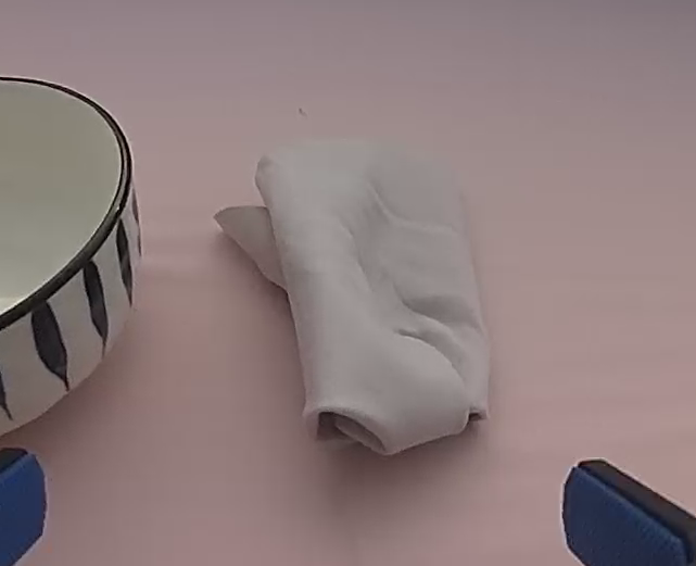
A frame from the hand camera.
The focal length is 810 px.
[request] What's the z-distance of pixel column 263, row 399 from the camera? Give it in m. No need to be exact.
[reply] 0.20 m
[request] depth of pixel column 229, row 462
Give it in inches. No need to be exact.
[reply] 7 in
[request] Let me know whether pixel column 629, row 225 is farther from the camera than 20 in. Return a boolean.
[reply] false
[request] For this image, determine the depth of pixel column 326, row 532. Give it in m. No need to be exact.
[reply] 0.18 m
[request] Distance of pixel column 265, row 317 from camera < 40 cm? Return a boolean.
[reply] true
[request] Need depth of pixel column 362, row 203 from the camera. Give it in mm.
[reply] 236 mm
